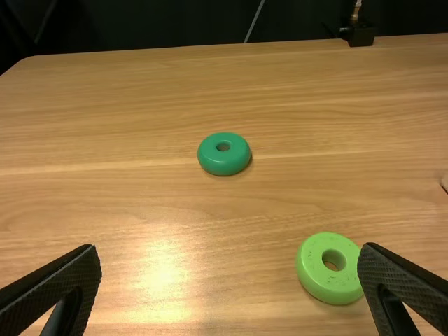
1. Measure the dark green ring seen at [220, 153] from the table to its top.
0.019 m
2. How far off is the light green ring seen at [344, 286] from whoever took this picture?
0.184 m
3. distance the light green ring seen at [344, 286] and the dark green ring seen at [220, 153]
0.165 m
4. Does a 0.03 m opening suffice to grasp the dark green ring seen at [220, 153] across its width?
no
